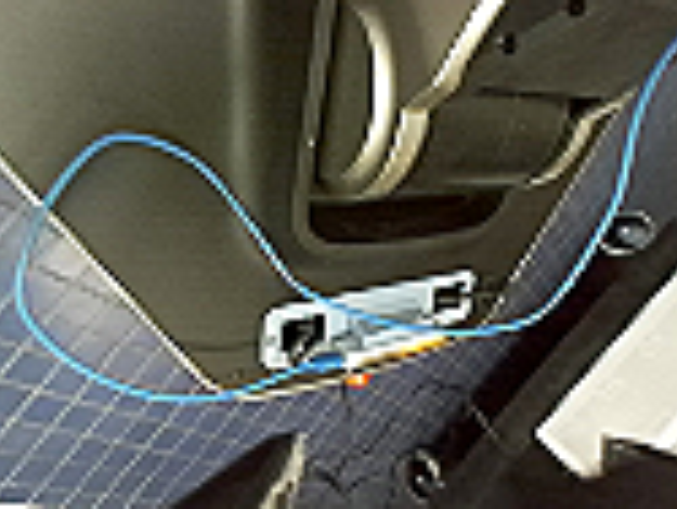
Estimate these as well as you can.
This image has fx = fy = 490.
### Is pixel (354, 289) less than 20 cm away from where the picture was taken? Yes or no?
no

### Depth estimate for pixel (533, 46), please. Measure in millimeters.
208 mm

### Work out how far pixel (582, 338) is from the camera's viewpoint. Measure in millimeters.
1125 mm

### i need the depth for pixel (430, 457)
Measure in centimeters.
126.3 cm

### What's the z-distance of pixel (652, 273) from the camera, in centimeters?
110.4 cm

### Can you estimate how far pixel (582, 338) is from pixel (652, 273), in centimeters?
22.1 cm

